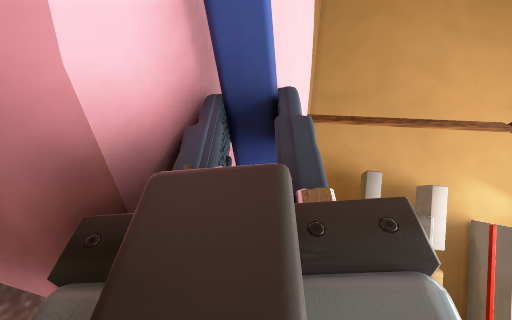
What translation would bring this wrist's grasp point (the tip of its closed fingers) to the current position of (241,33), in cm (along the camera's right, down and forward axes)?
(-0.5, -3.0, -3.2)

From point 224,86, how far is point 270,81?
0.078ft

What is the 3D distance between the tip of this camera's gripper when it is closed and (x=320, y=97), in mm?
2708

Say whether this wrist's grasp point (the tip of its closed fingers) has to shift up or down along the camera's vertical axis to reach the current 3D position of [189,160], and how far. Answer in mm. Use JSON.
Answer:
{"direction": "down", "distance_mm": 28}

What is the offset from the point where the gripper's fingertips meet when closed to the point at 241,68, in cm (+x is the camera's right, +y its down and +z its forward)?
(-0.6, -1.7, -2.3)

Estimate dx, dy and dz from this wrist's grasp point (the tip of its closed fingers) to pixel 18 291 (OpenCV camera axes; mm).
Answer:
(-204, 142, 77)

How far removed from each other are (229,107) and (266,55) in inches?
1.30

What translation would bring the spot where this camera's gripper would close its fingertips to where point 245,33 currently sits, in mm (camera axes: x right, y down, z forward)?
(-3, -30, -32)

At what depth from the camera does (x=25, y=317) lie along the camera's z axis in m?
0.240

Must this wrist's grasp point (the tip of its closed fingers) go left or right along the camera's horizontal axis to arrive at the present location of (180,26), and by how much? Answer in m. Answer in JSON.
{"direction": "left", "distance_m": 0.032}

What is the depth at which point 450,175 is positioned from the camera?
2.333 metres

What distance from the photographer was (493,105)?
7.579 feet

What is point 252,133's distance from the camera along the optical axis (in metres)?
0.153

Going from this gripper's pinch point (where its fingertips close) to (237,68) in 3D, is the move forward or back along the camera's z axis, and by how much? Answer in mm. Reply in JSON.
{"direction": "back", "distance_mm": 23}

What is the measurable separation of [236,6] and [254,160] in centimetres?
8.2

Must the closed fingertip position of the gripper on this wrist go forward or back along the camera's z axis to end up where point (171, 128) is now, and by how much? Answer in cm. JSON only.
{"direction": "back", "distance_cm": 3.5}

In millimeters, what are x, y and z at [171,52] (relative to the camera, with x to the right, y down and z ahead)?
(-36, -46, 116)

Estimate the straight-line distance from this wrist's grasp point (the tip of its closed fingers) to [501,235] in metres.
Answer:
2.449

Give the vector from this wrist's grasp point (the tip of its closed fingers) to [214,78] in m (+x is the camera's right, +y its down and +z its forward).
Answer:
(-0.023, -0.020, 0.001)

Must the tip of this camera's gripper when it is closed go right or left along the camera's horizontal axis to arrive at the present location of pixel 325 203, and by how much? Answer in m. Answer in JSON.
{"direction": "right", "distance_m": 0.021}
